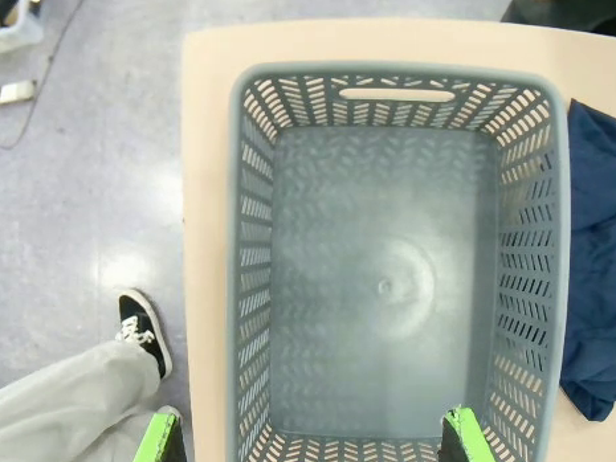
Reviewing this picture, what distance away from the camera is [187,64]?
1.423 ft

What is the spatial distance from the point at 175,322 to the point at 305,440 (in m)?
0.953

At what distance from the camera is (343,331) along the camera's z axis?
41.0cm

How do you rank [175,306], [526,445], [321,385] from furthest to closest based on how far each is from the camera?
[175,306], [321,385], [526,445]

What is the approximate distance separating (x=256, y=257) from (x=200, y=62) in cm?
20.4

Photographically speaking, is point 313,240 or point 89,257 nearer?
point 313,240

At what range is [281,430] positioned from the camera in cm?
41.0

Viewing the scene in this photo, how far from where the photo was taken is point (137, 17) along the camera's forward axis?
1.328 m

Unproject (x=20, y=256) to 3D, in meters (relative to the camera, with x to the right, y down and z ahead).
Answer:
(-0.905, 0.066, 1.329)

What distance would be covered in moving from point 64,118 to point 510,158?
1361 millimetres

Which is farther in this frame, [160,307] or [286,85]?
[160,307]

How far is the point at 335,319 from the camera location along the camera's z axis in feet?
1.347

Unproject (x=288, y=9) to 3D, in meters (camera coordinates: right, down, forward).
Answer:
(-0.053, -0.640, 1.290)

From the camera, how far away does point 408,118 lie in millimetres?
386

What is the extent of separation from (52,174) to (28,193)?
0.109 metres

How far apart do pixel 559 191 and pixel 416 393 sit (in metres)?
0.220

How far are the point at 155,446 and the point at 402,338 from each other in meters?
0.327

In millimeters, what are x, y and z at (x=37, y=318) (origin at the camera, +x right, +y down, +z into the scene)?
(-841, 261, 1316)

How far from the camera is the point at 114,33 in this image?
1.332 meters

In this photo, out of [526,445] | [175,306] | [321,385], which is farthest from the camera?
[175,306]

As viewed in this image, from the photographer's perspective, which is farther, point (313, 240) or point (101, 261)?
point (101, 261)

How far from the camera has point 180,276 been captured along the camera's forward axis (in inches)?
50.48

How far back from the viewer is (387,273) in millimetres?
408
